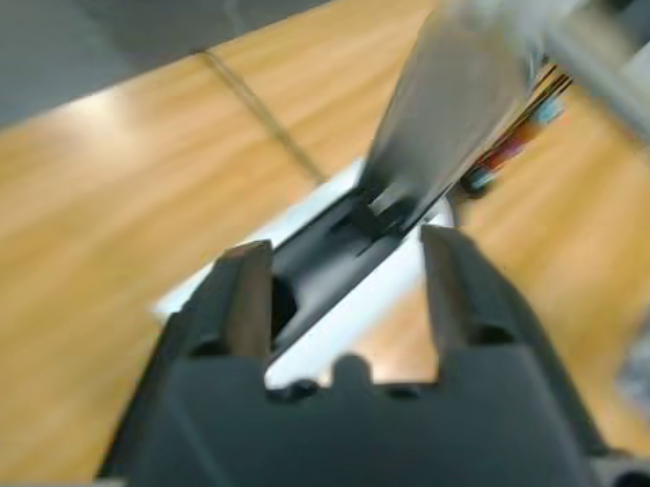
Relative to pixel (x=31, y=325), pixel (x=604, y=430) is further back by 9.2 centimetres.
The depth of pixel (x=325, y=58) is 63.7 centimetres.
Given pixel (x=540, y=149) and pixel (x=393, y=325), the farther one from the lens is pixel (x=540, y=149).
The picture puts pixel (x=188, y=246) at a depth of 45.0 centimetres.
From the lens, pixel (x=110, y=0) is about 157.4 centimetres away.
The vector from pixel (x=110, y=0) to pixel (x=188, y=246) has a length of 157.7 centimetres.
